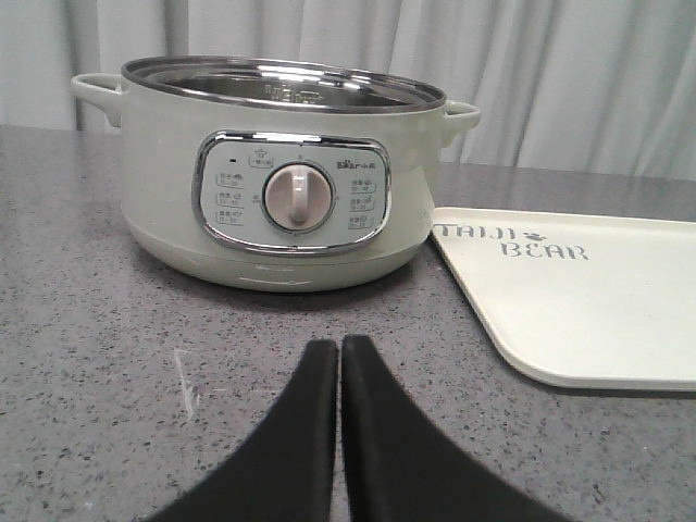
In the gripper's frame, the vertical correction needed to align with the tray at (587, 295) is 0.12 m down.
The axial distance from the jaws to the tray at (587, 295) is 0.26 m.
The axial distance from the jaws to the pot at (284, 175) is 0.20 m.
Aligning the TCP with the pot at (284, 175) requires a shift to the left.
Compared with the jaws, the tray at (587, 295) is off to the right.
